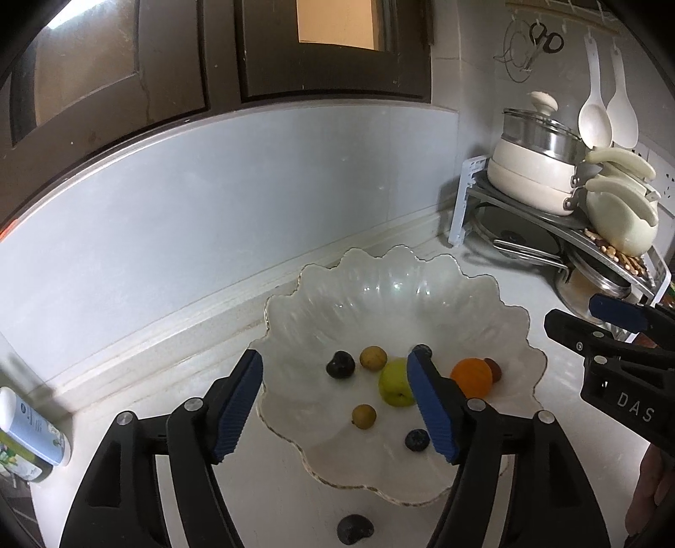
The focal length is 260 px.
the dark plum at pixel (339, 364) width, estimated (meters) = 0.026
far object the blueberry at pixel (417, 440) vs the dark plum at pixel (339, 364) = dark plum
the round orange fruit at pixel (471, 378) camera depth (meters) = 0.211
lens-to-green round fruit at pixel (394, 382) distance (meters) = 0.208
